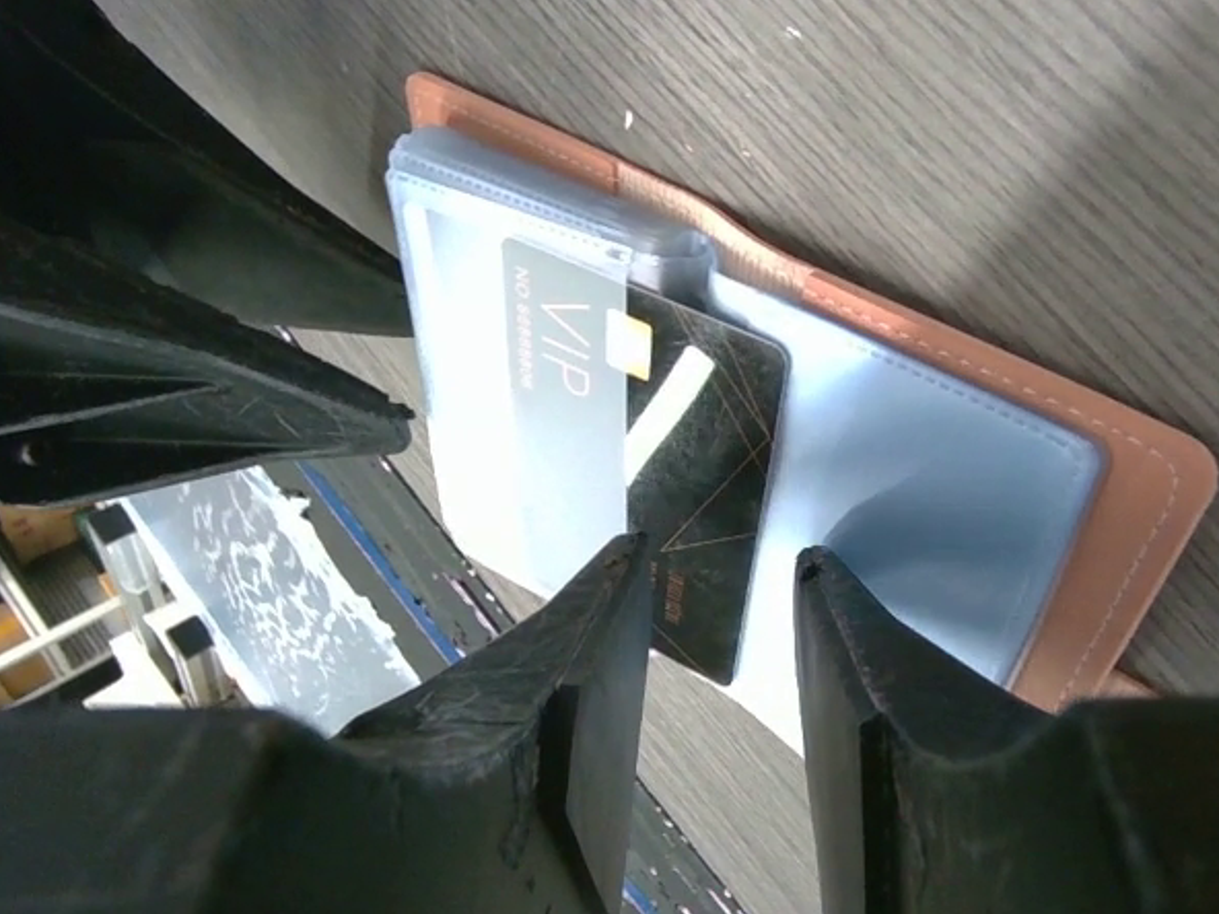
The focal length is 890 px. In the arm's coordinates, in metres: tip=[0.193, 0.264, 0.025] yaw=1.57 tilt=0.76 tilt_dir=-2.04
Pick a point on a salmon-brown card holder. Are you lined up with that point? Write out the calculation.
Salmon-brown card holder: at (1131, 503)
Where the gripper would land, going straight down: (739, 544)
Gap right in the picture ≈ 0.057 m
Gap up in the picture ≈ 0.031 m
Picture right, in the arm's axes = (cos(yaw), sin(yaw)) = (cos(1.57), sin(1.57)) = (0.001, 1.000)
Picture up, in the arm's axes = (-sin(yaw), cos(yaw)) = (-1.000, 0.001)
Move = gap right × picture right + gap up × picture up = 0.057 × (0.001, 1.000) + 0.031 × (-1.000, 0.001) = (-0.031, 0.057) m
New position = tip + move = (0.193, 0.264) + (-0.031, 0.057) = (0.162, 0.321) m
Length of the move = √((-0.031)² + 0.057²) = 0.065 m
Lined up (within 0.02 m)? 0.065 ≥ 0.02, so no
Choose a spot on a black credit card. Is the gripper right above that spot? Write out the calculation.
Black credit card: at (699, 462)
Where the gripper would land, going straight down: (739, 544)
Gap right in the picture ≈ -0.007 m
Gap up in the picture ≈ 0.014 m
Picture right, in the arm's axes = (cos(yaw), sin(yaw)) = (cos(1.57), sin(1.57)) = (0.001, 1.000)
Picture up, in the arm's axes = (-sin(yaw), cos(yaw)) = (-1.000, 0.001)
Move = gap right × picture right + gap up × picture up = -0.007 × (0.001, 1.000) + 0.014 × (-1.000, 0.001) = (-0.014, -0.007) m
New position = tip + move = (0.193, 0.264) + (-0.014, -0.007) = (0.179, 0.257) m
Length of the move = √((-0.014)² + (-0.007)²) = 0.016 m
Lined up (within 0.02 m)? 0.016 < 0.02, so yes
